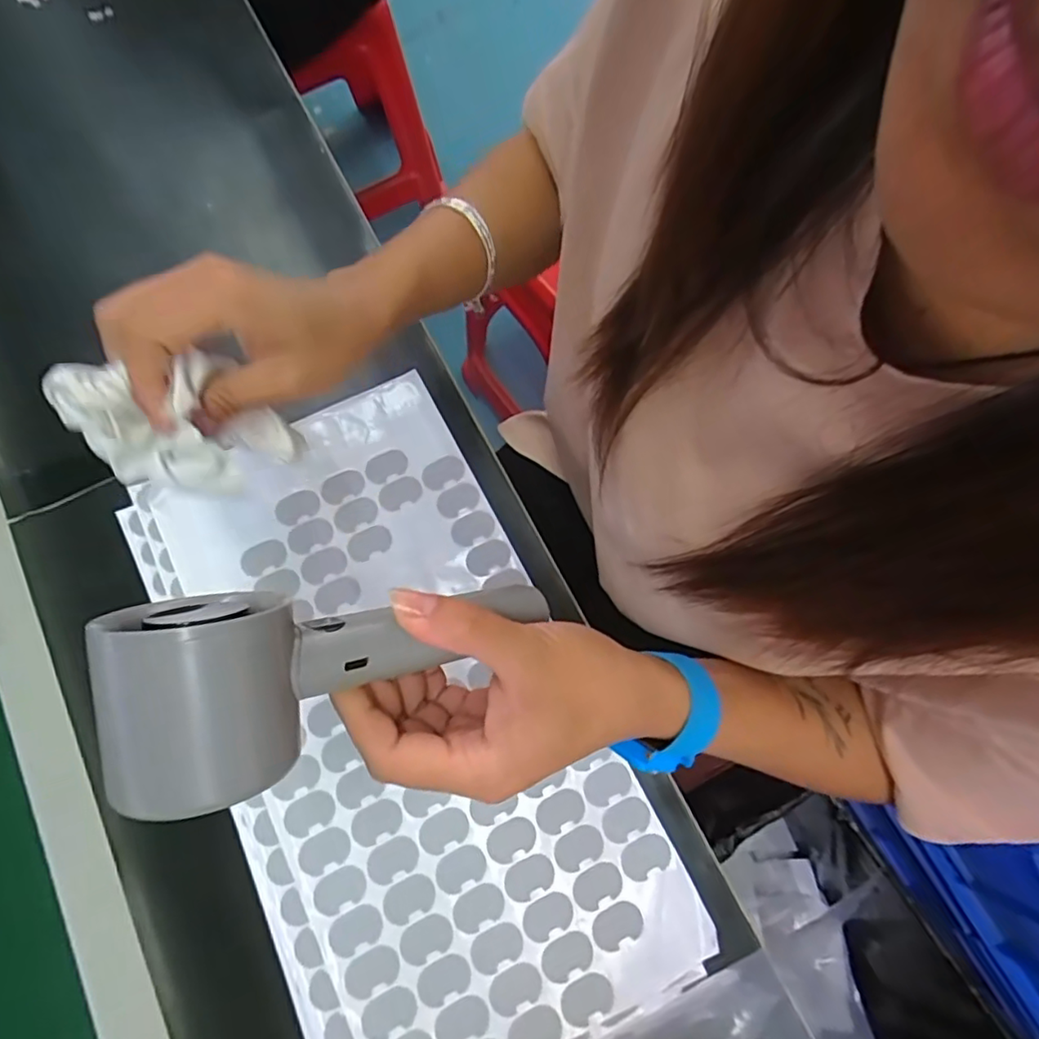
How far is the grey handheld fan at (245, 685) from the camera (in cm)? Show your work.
Edge pixels: (89, 677), (549, 618)
Actual size ≈ 16.5 cm
Size in the image = √((549 − 89)² + (677 − 618)²) = 464 px
Focal length ≈ 580 px
Depth = focal length × actual size ÷ size in the image = 580 × 16.5 ÷ 464 = 20.6 cm
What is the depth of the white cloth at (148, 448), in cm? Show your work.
Edge pixels: (42, 380), (303, 447)
Actual size ≈ 12.2 cm
Size in the image = √((303 − 42)² + (447 − 380)²) = 269 px
Depth = focal length × actual size ÷ size in the image = 580 × 12.2 ÷ 269 = 26.3 cm
